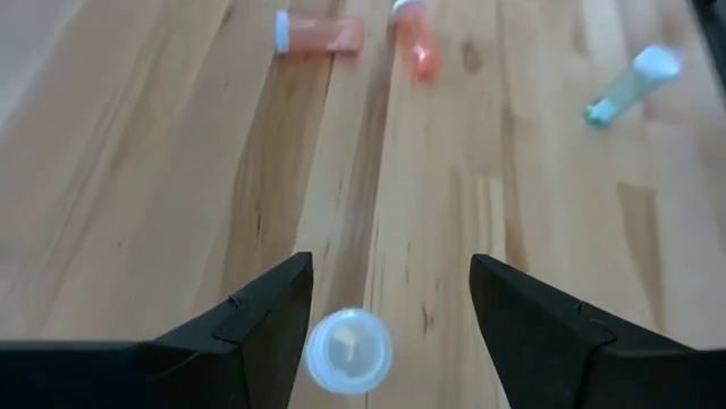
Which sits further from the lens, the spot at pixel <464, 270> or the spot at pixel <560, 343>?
The spot at pixel <464, 270>.
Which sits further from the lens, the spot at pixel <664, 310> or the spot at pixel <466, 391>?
The spot at pixel <664, 310>.
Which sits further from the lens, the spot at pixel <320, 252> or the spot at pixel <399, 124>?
The spot at pixel <399, 124>.
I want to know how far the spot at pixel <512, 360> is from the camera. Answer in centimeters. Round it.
8 cm.
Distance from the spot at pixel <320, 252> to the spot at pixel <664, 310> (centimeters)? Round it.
23 cm.
